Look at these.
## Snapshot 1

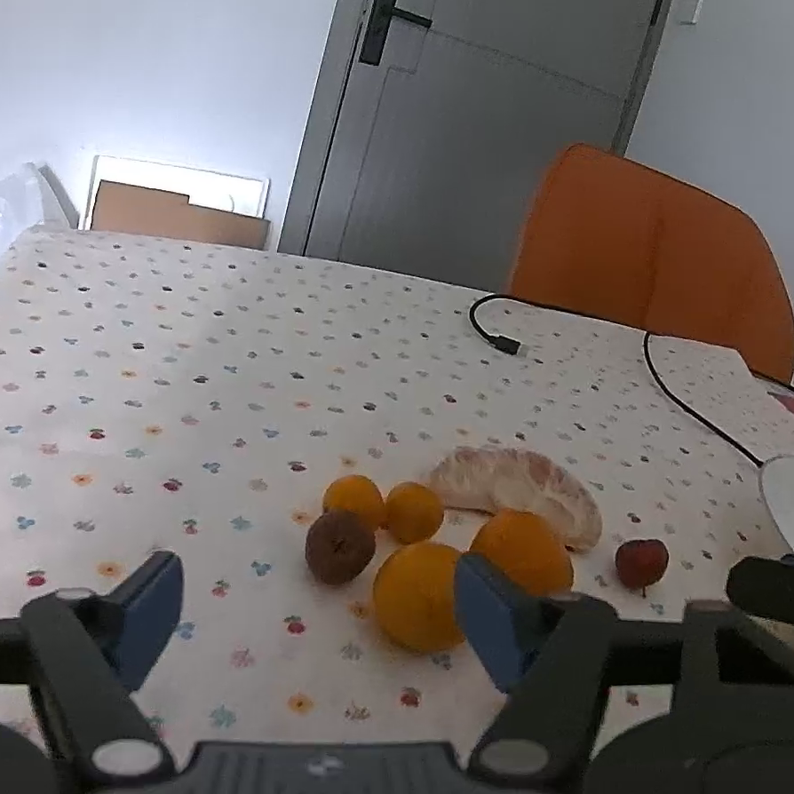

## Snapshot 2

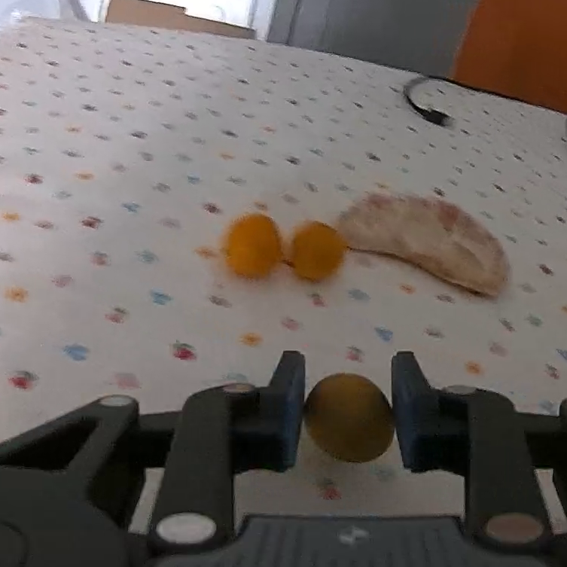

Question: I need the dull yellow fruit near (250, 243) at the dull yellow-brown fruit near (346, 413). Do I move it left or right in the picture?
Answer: Right.

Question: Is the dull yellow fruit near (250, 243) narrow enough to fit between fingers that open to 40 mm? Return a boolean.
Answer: True

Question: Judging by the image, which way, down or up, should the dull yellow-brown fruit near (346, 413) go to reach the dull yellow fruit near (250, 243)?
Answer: Up.

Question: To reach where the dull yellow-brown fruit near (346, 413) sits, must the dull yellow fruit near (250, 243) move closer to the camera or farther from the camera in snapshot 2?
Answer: Closer.

